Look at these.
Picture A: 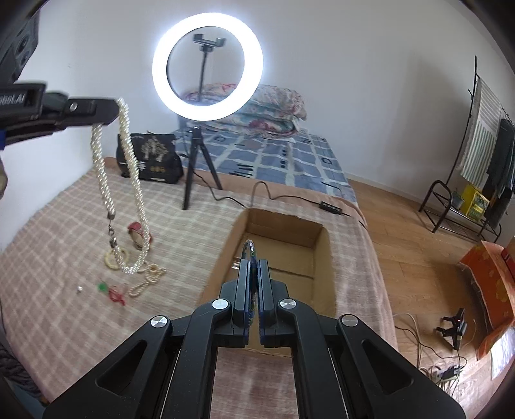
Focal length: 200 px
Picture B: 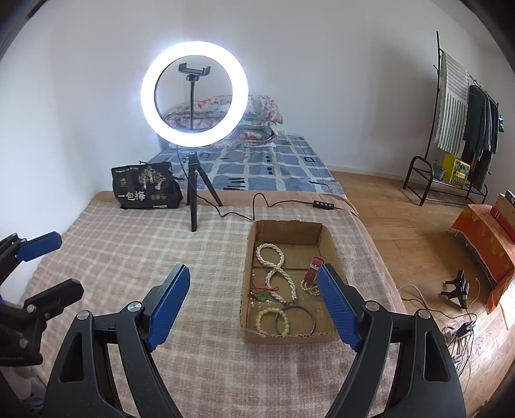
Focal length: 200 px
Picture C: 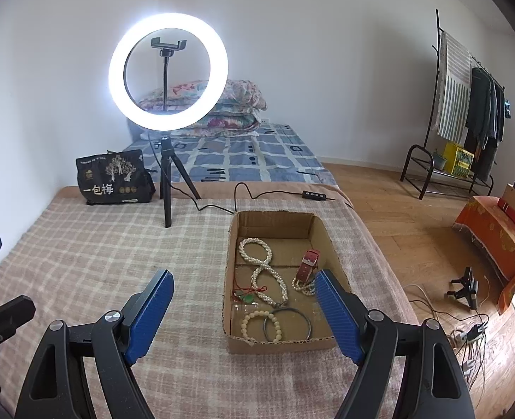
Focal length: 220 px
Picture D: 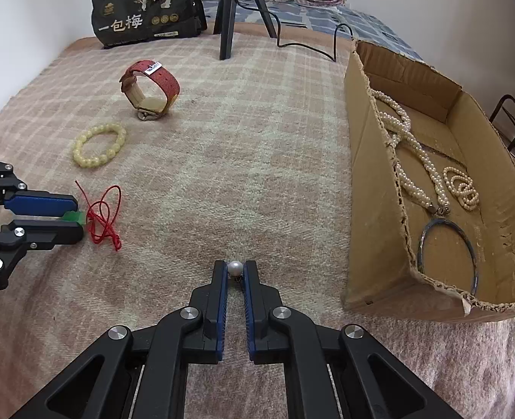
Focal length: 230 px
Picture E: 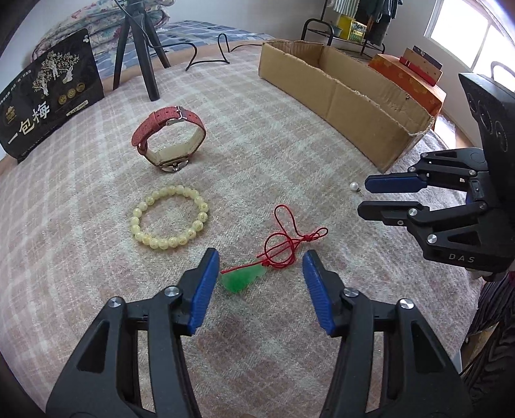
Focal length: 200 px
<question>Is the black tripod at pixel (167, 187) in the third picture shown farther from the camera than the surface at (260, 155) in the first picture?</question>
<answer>No</answer>
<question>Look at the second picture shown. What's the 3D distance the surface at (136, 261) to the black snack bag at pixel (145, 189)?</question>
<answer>9.7 inches</answer>
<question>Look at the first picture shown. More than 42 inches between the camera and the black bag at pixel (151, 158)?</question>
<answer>No</answer>
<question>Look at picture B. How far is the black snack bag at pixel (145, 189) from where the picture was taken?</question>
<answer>21.2 inches</answer>
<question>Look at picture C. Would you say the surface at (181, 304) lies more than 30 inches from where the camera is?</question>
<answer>No</answer>
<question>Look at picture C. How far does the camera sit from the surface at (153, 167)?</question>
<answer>29.5 inches</answer>
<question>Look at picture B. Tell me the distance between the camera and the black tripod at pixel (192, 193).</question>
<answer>19.2 inches</answer>
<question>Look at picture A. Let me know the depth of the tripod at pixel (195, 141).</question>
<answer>17.0 inches</answer>
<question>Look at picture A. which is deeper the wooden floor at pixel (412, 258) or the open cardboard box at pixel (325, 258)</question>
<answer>The wooden floor</answer>
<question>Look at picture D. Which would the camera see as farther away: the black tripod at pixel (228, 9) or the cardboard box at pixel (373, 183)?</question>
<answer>The black tripod</answer>
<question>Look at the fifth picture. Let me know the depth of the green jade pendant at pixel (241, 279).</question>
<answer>4.9 inches</answer>
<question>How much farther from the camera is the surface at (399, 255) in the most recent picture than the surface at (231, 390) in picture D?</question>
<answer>2.3 inches</answer>
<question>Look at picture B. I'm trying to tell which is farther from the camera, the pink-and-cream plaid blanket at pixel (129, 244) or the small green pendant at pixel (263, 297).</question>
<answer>The pink-and-cream plaid blanket</answer>
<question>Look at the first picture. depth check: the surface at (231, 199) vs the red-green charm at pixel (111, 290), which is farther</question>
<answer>The surface at (231, 199)</answer>
